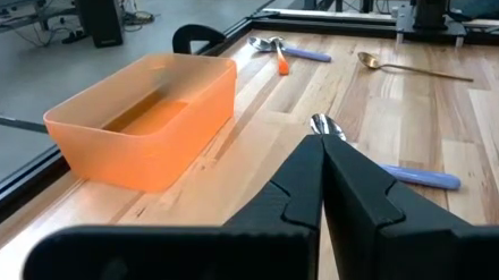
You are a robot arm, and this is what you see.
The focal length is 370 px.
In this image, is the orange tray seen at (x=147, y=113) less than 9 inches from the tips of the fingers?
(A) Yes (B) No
(B)
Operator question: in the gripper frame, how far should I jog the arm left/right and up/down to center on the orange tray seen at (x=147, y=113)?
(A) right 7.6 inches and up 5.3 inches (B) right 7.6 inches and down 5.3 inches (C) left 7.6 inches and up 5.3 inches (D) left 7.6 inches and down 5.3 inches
(D)
